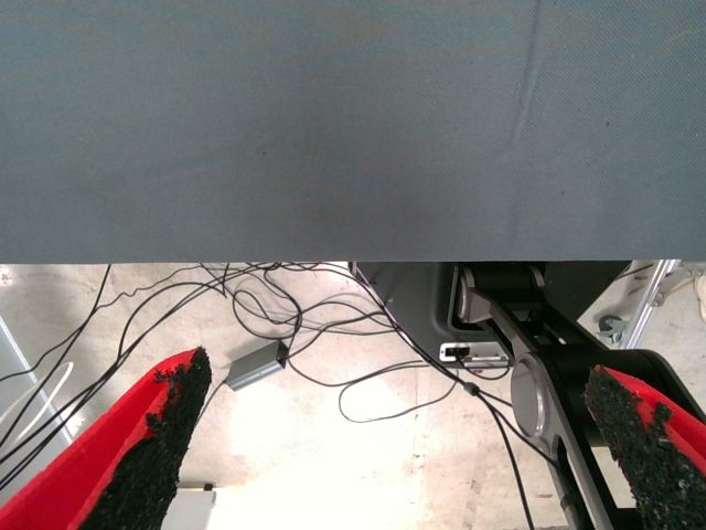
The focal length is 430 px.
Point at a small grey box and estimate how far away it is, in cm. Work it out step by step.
Pixel: (268, 359)
Edges: (226, 380), (286, 351)
Apparent span = sqrt((286 - 226)^2 + (380 - 351)^2) = 67 px
Physical span ≈ 23.5 cm
Distance = focal length * physical span / apparent span = 430 * 23.5 / 67 = 150.8 cm
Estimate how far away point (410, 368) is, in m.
1.56
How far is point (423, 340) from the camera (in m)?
1.04
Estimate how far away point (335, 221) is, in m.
0.24
